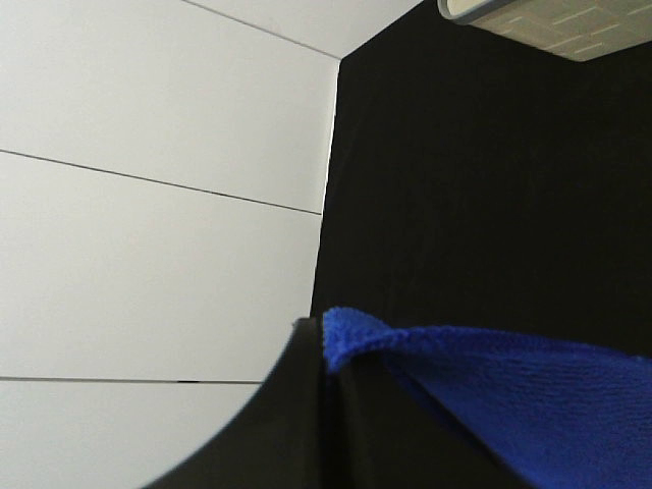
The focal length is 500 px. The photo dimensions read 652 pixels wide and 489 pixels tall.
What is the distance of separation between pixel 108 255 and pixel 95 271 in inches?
1.19

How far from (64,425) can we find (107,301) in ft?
0.60

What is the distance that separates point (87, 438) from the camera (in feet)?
2.42

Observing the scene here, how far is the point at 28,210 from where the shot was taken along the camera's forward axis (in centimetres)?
73.5

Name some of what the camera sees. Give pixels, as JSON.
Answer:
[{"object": "towel", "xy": [508, 406]}]

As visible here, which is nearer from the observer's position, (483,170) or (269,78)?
(483,170)

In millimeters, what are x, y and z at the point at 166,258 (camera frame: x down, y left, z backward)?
(58, 255, -817)

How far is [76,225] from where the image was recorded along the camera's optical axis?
0.76 metres

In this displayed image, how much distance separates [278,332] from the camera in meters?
0.89

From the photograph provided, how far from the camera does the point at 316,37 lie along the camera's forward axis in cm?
98.8

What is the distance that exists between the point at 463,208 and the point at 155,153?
0.50 metres

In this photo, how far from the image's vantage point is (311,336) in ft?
0.34

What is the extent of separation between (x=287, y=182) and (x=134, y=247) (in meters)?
0.29

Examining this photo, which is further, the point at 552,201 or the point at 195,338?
the point at 195,338

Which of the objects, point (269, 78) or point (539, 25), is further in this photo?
point (269, 78)

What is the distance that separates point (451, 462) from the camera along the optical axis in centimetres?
6.4

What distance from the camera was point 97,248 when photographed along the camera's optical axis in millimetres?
772

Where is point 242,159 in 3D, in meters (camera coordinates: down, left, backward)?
(-0.112, 0.144, -0.894)
